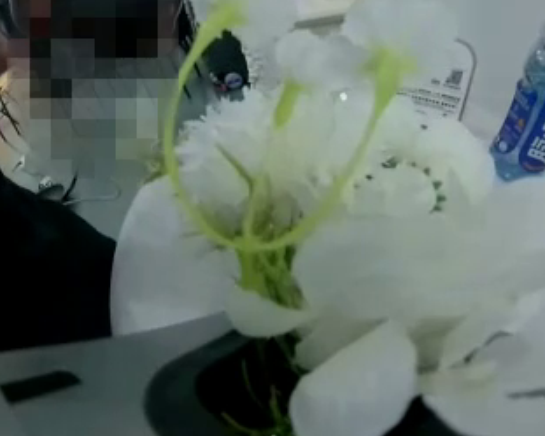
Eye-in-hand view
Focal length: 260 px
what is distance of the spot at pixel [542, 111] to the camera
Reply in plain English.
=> The z-distance from the camera to the spot at pixel [542, 111] is 14.3 cm.
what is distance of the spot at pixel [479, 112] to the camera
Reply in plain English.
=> The z-distance from the camera to the spot at pixel [479, 112] is 28.9 cm.
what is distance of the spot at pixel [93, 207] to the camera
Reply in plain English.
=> The z-distance from the camera to the spot at pixel [93, 207] is 155.6 cm.
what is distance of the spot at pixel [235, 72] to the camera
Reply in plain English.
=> The z-distance from the camera to the spot at pixel [235, 72] is 181.0 cm.
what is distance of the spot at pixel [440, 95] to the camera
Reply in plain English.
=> The z-distance from the camera to the spot at pixel [440, 95] is 25.8 cm.
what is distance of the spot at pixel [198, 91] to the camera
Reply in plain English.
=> The z-distance from the camera to the spot at pixel [198, 91] is 205.9 cm.
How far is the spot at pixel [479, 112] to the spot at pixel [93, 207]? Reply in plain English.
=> Straight-line distance, the spot at pixel [479, 112] to the spot at pixel [93, 207]: 190.5 cm.
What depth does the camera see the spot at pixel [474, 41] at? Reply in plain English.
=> The scene depth at the spot at pixel [474, 41] is 31.8 cm.
